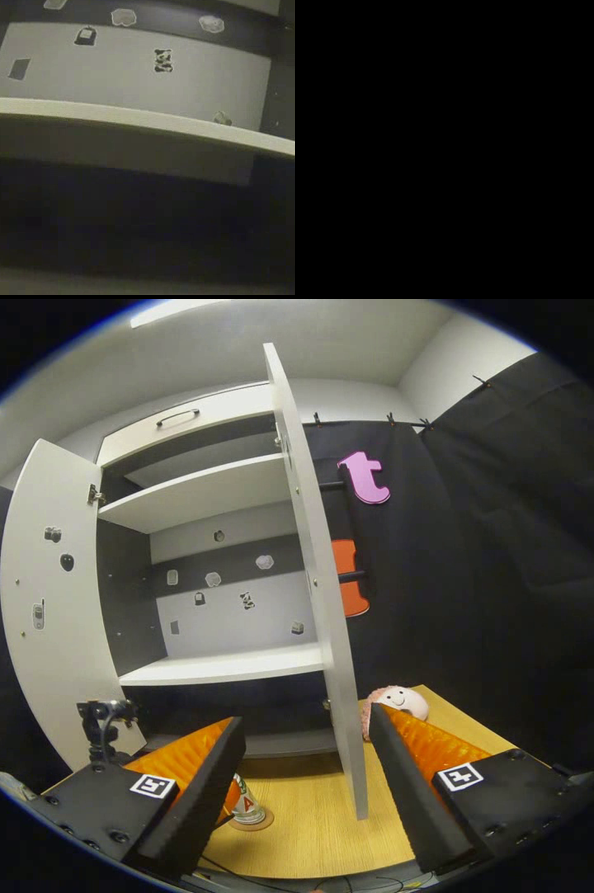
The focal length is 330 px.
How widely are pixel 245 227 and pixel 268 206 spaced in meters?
0.074

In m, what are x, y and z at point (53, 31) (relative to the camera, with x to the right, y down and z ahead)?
(-0.160, -0.233, 0.509)

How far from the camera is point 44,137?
0.468 metres

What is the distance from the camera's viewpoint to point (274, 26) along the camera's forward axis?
54.4 centimetres

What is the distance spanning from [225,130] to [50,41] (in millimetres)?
395

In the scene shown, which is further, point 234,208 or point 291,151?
point 234,208

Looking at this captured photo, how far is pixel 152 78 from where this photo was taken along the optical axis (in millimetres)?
532

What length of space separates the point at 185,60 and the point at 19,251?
1.357ft

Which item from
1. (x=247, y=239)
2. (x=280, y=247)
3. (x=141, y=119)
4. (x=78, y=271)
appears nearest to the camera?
(x=141, y=119)

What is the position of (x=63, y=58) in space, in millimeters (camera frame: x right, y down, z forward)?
(-139, -174, 515)

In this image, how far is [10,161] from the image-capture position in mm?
458

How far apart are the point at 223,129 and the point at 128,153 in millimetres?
250

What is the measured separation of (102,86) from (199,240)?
1.047 feet

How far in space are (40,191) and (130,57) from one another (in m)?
0.279

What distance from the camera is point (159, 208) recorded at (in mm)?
487

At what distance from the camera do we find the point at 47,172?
1.527ft

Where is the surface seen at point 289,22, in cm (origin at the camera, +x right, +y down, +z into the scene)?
(23.0, -26.7, 49.8)

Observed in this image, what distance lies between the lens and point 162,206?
487 mm

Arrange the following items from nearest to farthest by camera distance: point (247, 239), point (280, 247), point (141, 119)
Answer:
point (141, 119), point (280, 247), point (247, 239)

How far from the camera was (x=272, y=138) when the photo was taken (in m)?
0.258

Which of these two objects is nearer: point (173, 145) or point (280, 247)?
point (280, 247)

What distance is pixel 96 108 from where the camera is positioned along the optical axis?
0.787 ft
